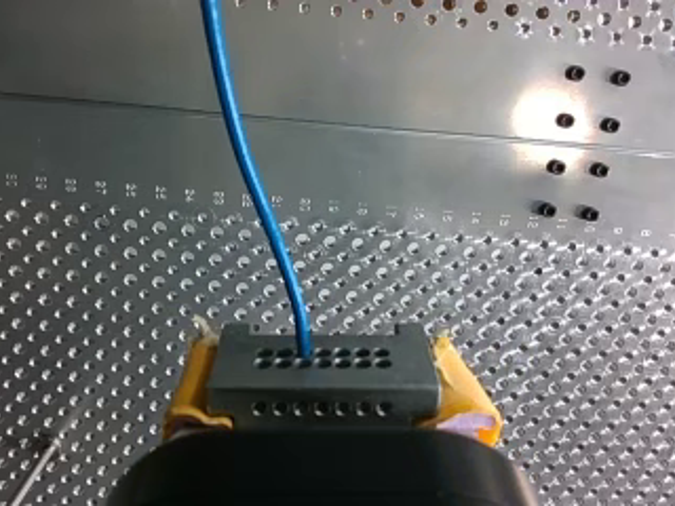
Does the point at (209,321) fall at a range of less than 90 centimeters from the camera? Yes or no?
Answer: yes
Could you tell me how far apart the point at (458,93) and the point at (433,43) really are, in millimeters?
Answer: roughly 36 millimeters
